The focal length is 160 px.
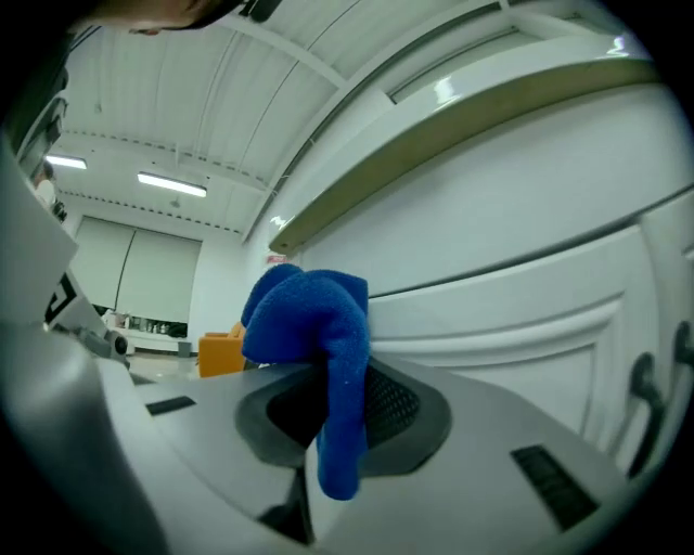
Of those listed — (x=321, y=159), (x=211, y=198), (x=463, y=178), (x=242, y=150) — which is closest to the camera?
(x=463, y=178)

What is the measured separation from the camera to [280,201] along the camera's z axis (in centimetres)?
219.5

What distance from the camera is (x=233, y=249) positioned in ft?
11.078

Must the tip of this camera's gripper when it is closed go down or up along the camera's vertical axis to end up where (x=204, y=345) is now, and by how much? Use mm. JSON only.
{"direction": "down", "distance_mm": 530}

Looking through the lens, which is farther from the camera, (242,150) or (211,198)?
(211,198)

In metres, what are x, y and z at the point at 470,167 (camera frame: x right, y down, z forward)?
(0.084, -0.074, 0.085)

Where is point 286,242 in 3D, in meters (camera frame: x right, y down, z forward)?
(-0.087, -0.045, 0.220)

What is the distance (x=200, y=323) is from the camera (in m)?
2.485

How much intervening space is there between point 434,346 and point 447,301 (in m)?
0.029

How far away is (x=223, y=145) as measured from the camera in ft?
5.440

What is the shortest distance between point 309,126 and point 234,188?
1831mm

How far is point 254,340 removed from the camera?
0.259 feet

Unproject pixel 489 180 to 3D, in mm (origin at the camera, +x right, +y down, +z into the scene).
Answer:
(90, -60, 76)

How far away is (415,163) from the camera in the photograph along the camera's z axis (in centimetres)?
11.2

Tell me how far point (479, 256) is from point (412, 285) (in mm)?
46

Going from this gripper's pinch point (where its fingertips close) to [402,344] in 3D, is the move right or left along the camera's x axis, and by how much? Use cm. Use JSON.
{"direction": "right", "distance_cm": 4.4}

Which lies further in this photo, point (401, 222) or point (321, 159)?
point (321, 159)

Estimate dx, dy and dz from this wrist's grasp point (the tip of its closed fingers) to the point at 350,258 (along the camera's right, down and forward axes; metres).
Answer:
(0.009, -0.068, 0.046)

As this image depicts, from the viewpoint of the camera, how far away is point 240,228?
3509mm

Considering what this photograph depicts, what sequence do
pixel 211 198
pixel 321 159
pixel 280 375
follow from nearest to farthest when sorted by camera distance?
1. pixel 280 375
2. pixel 321 159
3. pixel 211 198

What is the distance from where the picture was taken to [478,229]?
81 millimetres

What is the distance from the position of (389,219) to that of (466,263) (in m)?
0.069

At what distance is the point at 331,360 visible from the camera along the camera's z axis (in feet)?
0.280

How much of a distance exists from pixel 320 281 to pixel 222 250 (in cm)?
428.7

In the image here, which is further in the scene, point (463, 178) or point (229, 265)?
point (229, 265)

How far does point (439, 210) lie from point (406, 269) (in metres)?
0.047

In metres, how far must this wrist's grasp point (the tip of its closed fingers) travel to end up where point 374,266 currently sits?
0.071
